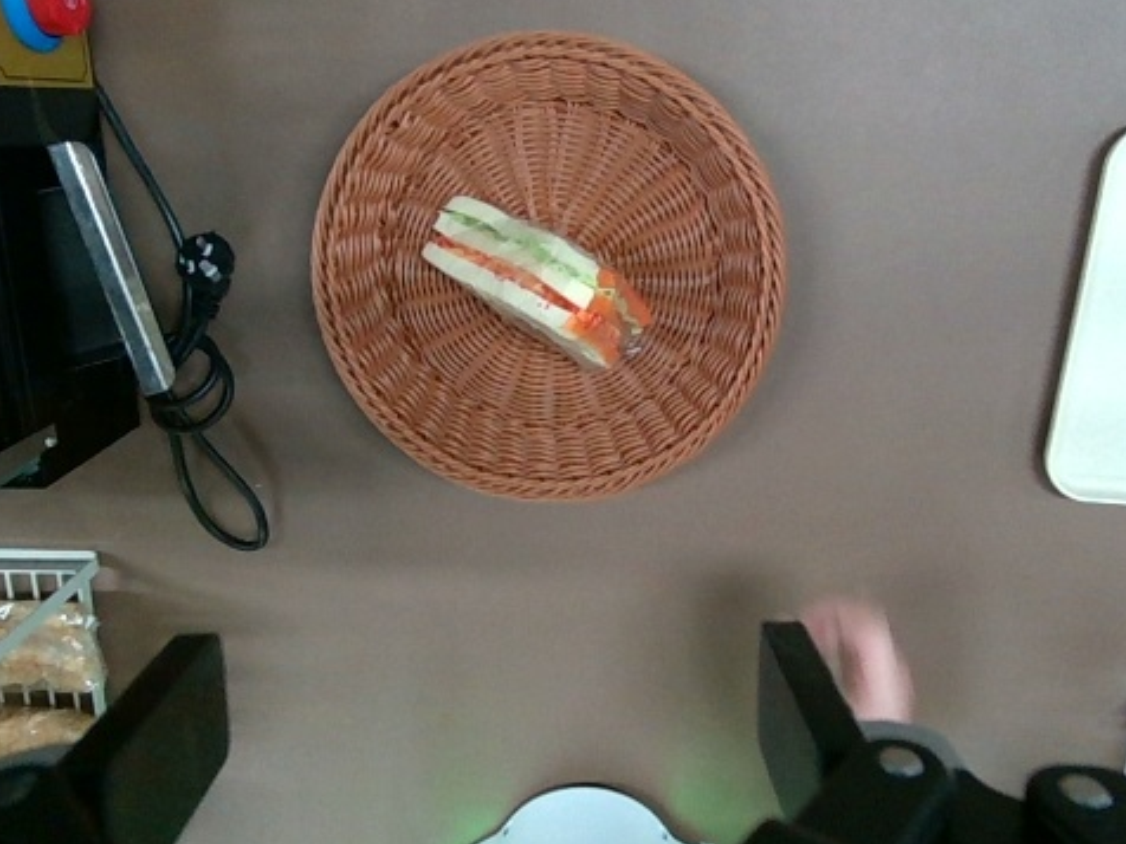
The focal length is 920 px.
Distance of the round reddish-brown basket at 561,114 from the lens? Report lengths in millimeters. About 587 millimeters
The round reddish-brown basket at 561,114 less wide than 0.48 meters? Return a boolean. True
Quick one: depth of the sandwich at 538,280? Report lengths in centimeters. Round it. About 52 centimeters
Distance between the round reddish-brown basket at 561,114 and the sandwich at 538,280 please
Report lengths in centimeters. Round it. About 13 centimeters
